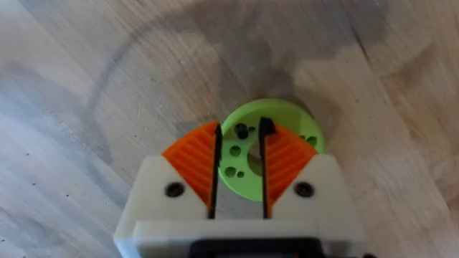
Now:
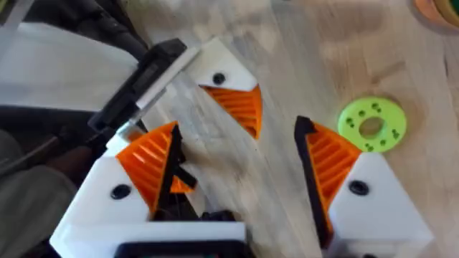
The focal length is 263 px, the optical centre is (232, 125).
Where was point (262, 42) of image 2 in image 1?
[46, 65]
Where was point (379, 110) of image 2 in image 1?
hidden
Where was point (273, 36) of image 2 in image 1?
[59, 49]
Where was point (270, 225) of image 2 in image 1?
out of view
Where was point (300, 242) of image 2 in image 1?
out of view
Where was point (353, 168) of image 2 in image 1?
on the gripper
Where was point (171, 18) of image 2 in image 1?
out of view
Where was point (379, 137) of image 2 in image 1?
hidden
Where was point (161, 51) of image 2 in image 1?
out of view
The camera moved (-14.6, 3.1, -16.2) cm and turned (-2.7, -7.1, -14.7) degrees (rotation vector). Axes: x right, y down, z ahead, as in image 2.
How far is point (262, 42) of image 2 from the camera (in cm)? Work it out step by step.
In image 1: (46, 65)
Lens distortion: small
Without the rotation = (46, 65) rotated by (2.7, 7.1, 14.7) degrees = (109, 18)
Disparity in x = 109 - 262 = -153 px
Pixels from centre = 109 - 232 = -123 px
Depth = (focal length × move right - pixels from centre × move ahead) / disparity = (263 × (-14.6) - (-123) × (-16.2)) / (-153) = (-3839.8 - 1992.6) / (-153) = -5832.4 / (-153) = 38.1 cm
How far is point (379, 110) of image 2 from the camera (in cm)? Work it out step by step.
In image 1: hidden, so can't triangulate
Depth ≈ 36.9 cm
